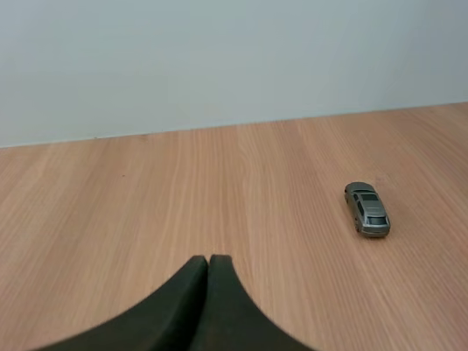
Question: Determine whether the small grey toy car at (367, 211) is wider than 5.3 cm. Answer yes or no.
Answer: No

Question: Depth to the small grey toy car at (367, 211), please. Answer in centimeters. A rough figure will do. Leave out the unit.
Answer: 29

